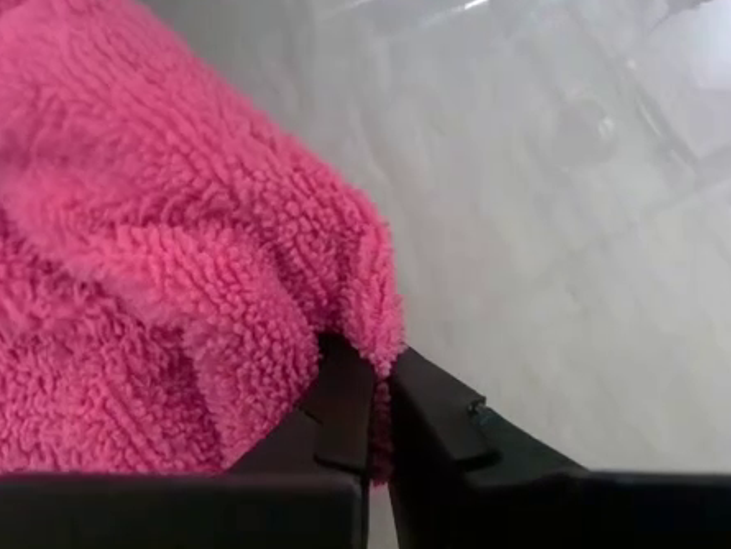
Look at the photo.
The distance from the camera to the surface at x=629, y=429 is 12.2cm.
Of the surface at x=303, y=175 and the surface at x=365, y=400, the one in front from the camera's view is the surface at x=365, y=400.
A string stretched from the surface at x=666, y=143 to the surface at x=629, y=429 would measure 7.0cm.
